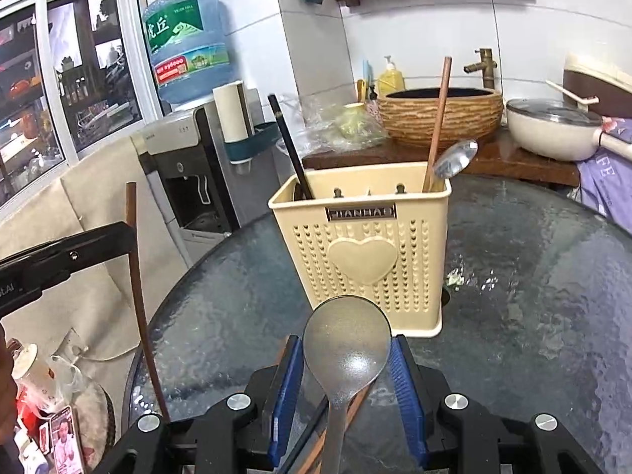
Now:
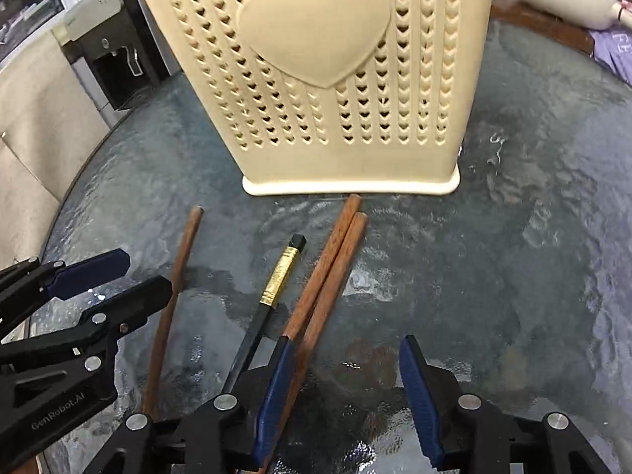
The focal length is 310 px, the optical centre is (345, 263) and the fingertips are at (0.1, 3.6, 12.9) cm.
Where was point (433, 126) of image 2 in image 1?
[421, 302]
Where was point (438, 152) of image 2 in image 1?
[425, 315]
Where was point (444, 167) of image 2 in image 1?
[430, 322]
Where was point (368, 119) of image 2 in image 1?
[388, 299]
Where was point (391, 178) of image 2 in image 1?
[401, 328]
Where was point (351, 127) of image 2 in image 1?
[380, 303]
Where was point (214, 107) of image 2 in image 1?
[309, 286]
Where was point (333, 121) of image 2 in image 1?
[371, 299]
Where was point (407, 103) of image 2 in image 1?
[407, 292]
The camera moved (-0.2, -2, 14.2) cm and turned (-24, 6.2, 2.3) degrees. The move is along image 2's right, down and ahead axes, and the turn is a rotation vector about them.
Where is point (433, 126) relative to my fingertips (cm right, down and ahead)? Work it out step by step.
Match in image 1: (421, 302)
Lens distortion: too large to triangulate
Estimated depth ~ 13.1 cm
Right of the camera ~ 4.1 cm
Down from the camera ~ -6.5 cm
From the fingertips = (right, down, depth) - fingertips = (4.1, -6.5, 13.1) - (0.1, 3.6, 12.9) = (4.0, -10.1, 0.2) cm
Would the fingertips close on that exact spot? no
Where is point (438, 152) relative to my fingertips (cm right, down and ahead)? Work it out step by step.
Match in image 1: (425, 315)
Lens distortion: small
Corrected for the turn = (425, 315) rotated by (24, -6.2, -2.3) degrees = (390, 181)
Shift in x = 390 - 438 = -48 px
Pixels from centre = 390 - 345 = 45 px
Depth = (focal length * move right - pixels from centre * move ahead) / shift = (310 * (-0.2) - 45 * 14.2) / (-48) = (-62 - 639) / (-48) = -701 / (-48) = 14.6 cm
Right of the camera ~ 4.8 cm
Down from the camera ~ -5.7 cm
From the fingertips = (right, down, depth) - fingertips = (4.8, -5.7, 14.6) - (0.1, 3.6, 12.9) = (4.7, -9.3, 1.7) cm
Would the fingertips close on that exact spot? no
